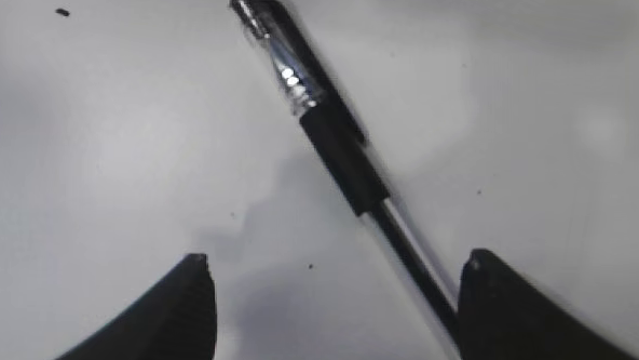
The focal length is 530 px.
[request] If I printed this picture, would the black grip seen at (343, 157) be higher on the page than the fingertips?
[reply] yes
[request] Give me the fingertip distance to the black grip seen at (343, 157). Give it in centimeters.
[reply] 3.0 cm
